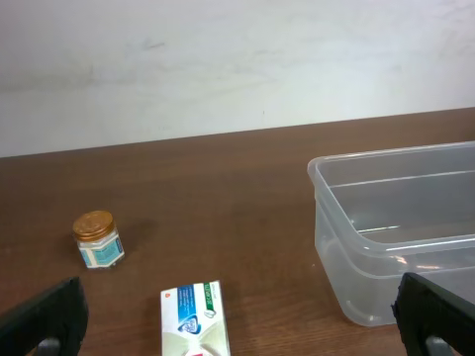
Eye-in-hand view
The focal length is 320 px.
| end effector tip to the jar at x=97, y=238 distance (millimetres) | 267 |
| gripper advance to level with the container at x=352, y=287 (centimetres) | 11.4 |
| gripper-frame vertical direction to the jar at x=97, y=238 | down |
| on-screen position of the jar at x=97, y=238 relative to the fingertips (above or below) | above |
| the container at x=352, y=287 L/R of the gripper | right |
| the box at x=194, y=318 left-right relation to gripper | left |
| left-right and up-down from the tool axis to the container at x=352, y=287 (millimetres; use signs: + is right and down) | (83, 111) |
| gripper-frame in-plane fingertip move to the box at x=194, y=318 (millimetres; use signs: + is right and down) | (-39, 136) |
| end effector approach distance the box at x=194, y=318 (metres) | 0.105 |
